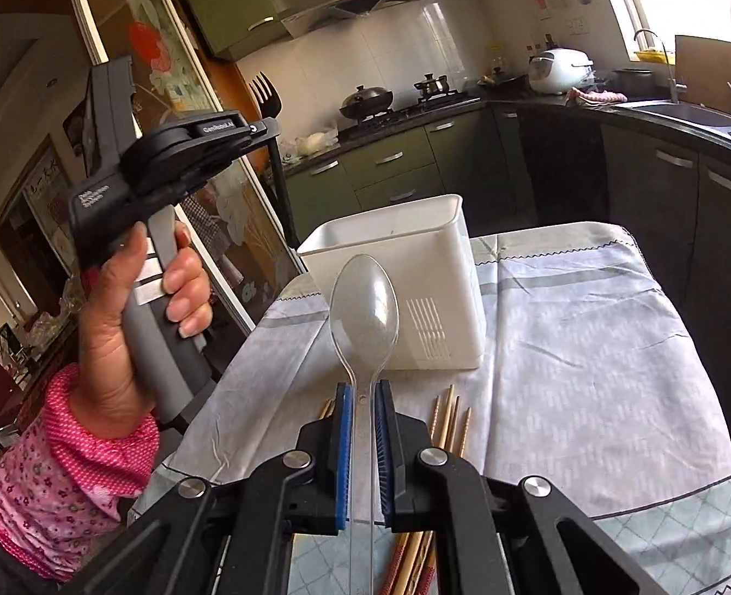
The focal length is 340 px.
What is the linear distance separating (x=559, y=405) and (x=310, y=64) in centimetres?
229.3

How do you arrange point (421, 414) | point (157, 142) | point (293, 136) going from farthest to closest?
point (293, 136)
point (421, 414)
point (157, 142)

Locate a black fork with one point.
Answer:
(267,98)

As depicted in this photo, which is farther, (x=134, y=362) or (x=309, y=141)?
(x=309, y=141)

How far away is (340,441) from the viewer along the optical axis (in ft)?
0.288

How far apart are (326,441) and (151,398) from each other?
5.73 inches

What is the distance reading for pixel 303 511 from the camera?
0.207 ft

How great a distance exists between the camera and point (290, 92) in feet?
6.176

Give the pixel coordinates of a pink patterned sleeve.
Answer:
(77, 474)

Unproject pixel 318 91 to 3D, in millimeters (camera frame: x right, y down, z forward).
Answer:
(-297, -1353, 1891)

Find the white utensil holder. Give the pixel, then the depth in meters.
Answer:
[415, 280], 0.265 meters

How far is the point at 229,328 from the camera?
2177 mm

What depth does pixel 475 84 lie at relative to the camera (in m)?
1.782

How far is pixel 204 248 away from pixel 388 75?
5.618 feet

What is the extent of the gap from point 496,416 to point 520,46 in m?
2.166

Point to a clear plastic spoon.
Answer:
(364,313)

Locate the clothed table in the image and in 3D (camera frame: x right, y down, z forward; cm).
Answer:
[578,346], at (21.0, 4.6, 28.0)

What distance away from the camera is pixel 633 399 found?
0.686ft

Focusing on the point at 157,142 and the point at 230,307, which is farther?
the point at 230,307

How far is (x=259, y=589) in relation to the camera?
0.038 meters

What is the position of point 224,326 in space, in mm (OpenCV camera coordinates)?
(-1002, 200, 2235)

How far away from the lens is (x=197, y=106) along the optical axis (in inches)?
46.28
